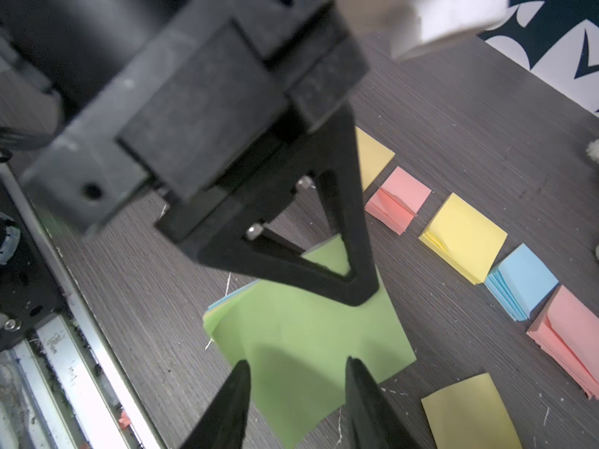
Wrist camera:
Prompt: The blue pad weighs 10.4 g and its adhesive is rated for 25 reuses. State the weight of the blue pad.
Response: 10.4 g

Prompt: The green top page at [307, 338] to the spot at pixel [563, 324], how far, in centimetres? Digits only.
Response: 30.8

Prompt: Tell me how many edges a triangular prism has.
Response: A triangular prism has nine edges.

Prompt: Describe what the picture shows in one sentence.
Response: A black robot gripper is over a green-topped pad of paper on a dark wood-grain table, with smaller pink, yellow and blue pads nearby.

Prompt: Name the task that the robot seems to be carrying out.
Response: Handling sticky notes

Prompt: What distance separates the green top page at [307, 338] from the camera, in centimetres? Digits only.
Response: 11.2

